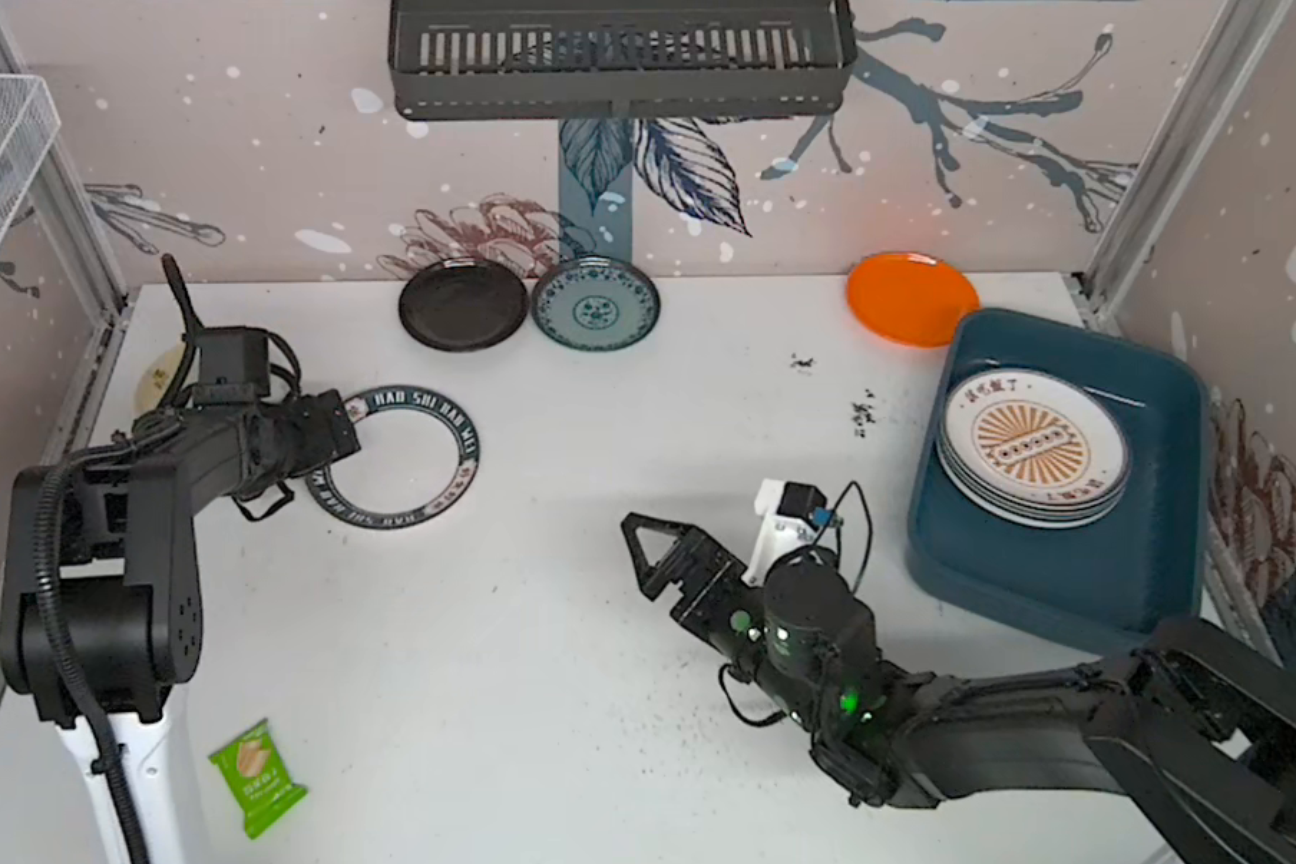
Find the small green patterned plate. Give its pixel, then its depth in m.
(587, 301), 1.211 m
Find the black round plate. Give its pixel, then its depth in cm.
(460, 308), 130.8 cm
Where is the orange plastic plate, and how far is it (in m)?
(919, 301), 1.205 m
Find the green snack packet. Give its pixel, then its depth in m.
(251, 762), 0.861 m
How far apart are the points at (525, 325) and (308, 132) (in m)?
0.31
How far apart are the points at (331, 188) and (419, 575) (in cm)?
45.3
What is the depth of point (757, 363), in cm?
115.8
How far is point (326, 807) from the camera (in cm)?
85.1
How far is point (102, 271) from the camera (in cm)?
122.0
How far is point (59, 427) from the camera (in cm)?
116.9
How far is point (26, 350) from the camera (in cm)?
110.4
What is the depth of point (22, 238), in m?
1.11
